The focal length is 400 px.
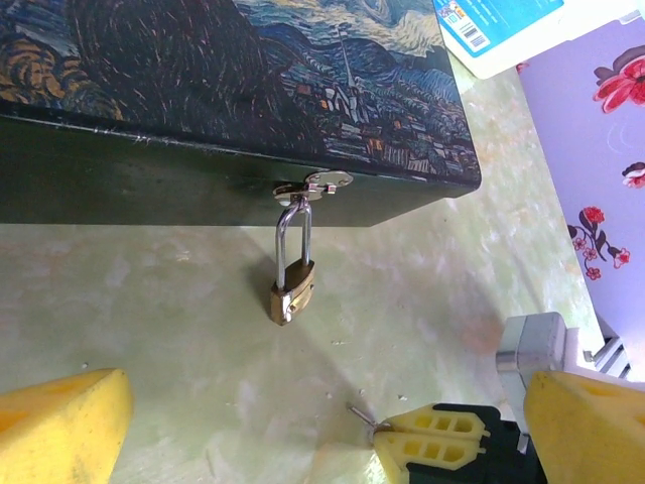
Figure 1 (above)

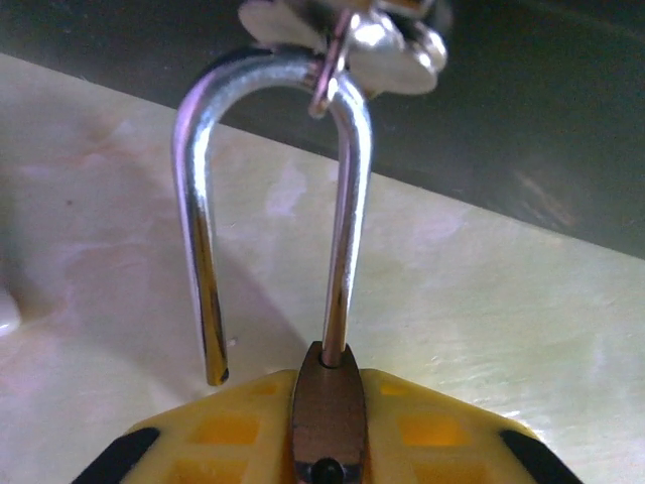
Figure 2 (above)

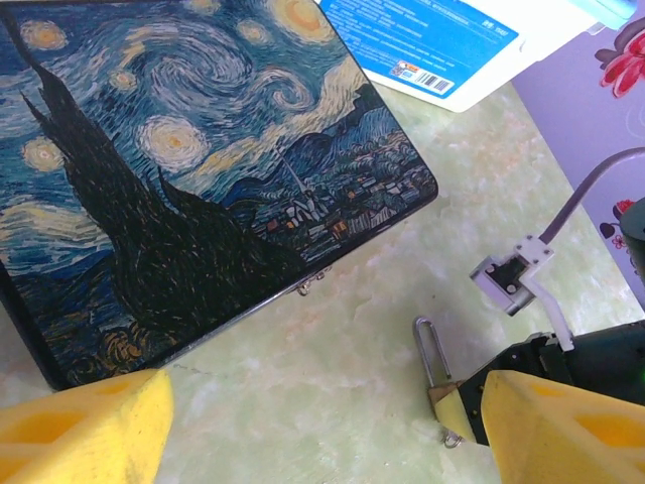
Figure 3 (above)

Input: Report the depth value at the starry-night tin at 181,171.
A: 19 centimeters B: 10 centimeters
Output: A
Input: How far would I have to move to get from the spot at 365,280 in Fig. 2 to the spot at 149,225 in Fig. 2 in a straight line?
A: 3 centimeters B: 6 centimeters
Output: B
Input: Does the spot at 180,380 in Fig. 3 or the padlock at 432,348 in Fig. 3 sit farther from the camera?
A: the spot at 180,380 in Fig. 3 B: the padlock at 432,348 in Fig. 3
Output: B
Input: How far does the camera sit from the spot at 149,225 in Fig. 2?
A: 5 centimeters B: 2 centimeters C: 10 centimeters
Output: C
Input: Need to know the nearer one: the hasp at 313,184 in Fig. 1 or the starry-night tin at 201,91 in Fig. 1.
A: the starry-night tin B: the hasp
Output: A
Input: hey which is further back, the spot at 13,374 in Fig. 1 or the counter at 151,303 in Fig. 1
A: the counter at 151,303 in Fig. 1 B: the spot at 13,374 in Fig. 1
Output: A
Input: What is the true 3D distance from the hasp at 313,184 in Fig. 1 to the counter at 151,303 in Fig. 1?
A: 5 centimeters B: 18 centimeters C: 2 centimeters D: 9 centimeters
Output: D
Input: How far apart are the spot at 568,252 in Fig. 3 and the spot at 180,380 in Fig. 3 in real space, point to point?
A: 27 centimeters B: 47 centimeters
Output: B
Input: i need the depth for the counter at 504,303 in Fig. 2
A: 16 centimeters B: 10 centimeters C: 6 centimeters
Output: B
